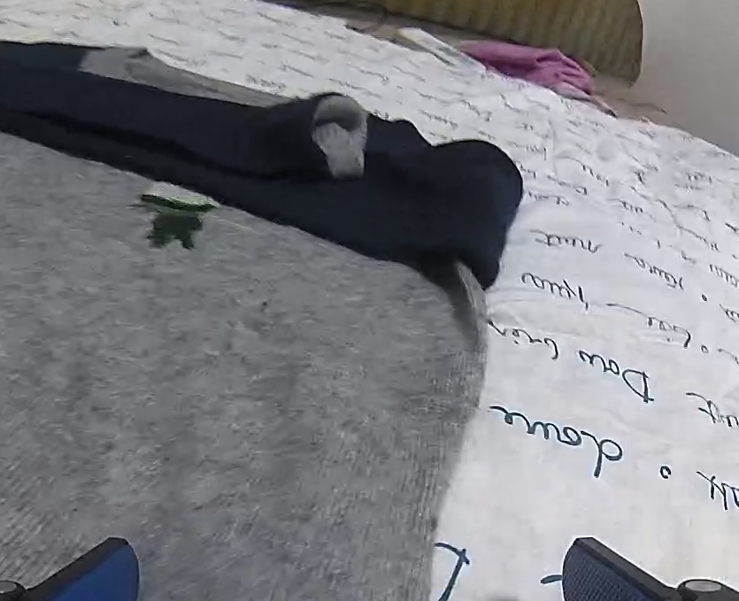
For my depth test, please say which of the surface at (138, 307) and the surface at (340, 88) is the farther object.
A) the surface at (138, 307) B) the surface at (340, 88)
B

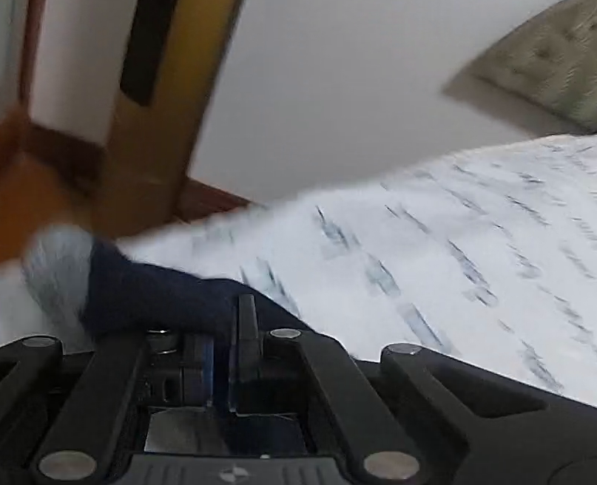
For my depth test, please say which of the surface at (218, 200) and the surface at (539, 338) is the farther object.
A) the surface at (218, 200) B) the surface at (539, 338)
A

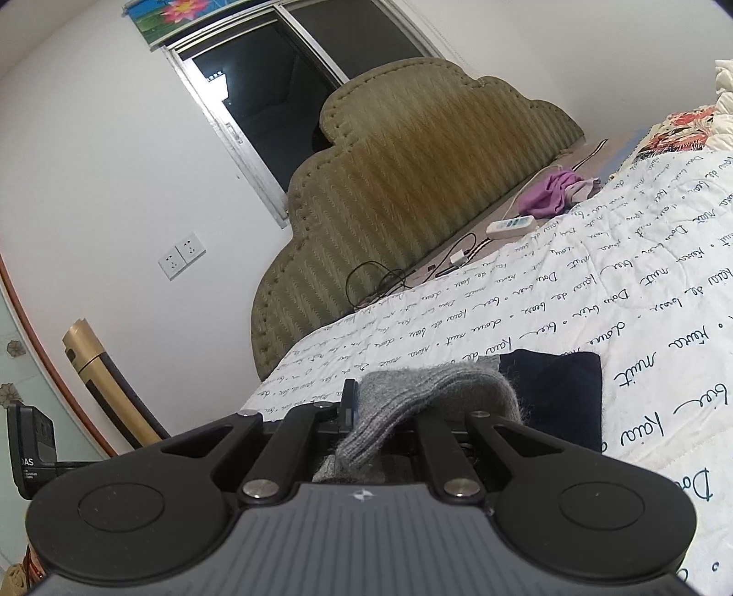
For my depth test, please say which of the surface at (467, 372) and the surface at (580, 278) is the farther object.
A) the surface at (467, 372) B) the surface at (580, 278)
B

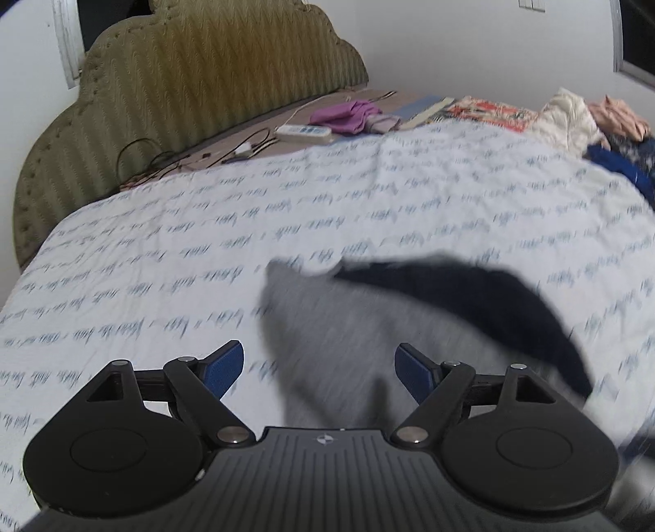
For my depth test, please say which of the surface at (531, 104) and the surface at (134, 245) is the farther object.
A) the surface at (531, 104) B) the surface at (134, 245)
A

